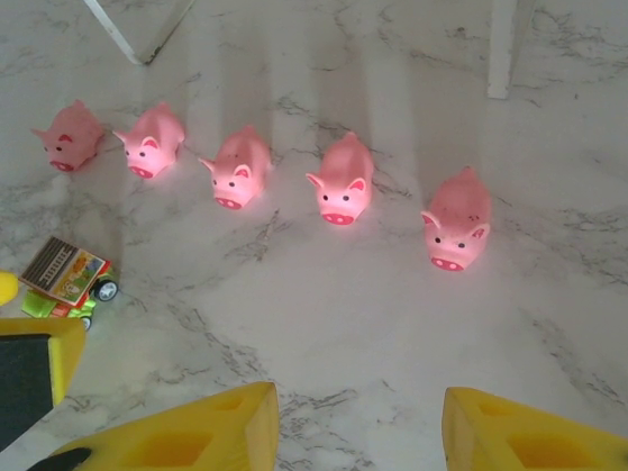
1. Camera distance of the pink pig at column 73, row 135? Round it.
~30 cm
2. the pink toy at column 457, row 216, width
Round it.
~3 cm
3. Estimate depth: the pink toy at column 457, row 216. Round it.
~21 cm
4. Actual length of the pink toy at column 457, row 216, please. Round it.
~5 cm
